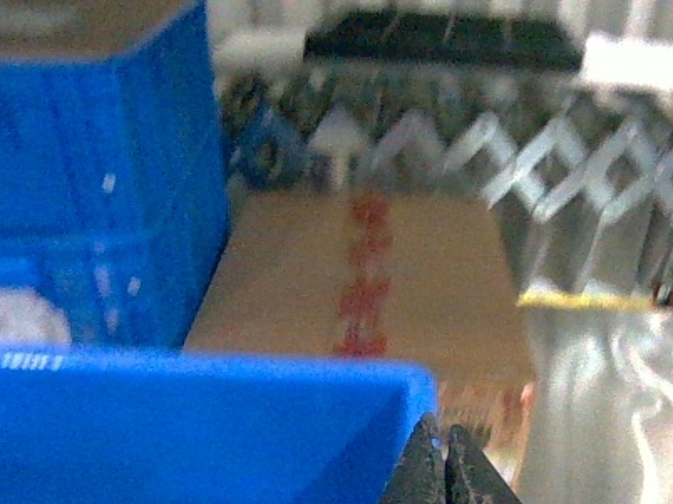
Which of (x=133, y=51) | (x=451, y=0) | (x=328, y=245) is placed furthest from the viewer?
(x=451, y=0)

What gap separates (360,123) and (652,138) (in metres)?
0.456

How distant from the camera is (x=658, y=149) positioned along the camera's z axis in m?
1.026

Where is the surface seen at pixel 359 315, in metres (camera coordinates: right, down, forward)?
(0.027, 0.075, 0.778)

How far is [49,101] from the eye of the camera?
579 mm

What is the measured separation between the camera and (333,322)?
767mm

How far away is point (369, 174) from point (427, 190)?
0.097m

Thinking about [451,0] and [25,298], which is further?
[451,0]

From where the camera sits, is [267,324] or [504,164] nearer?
[267,324]

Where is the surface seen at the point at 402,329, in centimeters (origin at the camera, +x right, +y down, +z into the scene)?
(7.6, 8.9, 76.0)

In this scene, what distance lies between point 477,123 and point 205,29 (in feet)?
1.406

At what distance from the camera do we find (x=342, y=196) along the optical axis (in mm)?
1037

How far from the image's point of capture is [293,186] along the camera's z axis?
1.082 m

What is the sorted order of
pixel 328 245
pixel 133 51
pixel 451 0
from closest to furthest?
pixel 133 51 → pixel 328 245 → pixel 451 0

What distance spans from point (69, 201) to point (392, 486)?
59.8 centimetres

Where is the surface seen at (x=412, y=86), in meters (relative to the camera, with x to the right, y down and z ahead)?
(0.127, -0.274, 1.122)

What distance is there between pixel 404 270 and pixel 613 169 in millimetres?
433

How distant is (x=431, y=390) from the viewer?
0.403 m

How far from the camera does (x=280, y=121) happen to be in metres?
1.073

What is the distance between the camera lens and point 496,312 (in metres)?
0.787

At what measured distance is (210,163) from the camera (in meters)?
0.874

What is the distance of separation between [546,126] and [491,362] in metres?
0.474
